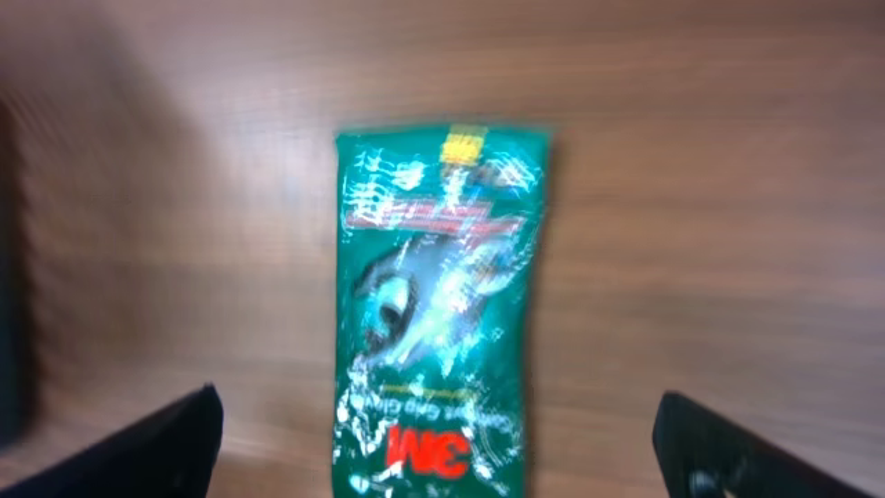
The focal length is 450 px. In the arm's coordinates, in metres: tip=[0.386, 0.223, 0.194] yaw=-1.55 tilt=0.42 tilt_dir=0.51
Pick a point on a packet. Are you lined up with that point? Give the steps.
Packet: at (441, 305)
Spot straight below the gripper: (502, 286)
Error right in the picture ≈ -0.038 m
Error up in the picture ≈ -0.014 m
Picture right, in the arm's axes = (cos(yaw), sin(yaw)) = (cos(-1.55), sin(-1.55)) = (0.021, -1.000)
Picture up, in the arm's axes = (-sin(yaw), cos(yaw)) = (1.000, 0.021)
Move = error right × picture right + error up × picture up = -0.038 × (0.021, -1.000) + (-0.014) × (1.000, 0.021) = (-0.015, 0.038) m
New position = tip + move = (0.386, 0.223) + (-0.015, 0.038) = (0.371, 0.261) m
Length of the move = √((-0.015)² + 0.038²) = 0.041 m
Lined up (within 0.02 m)? 0.041 ≥ 0.02, so no
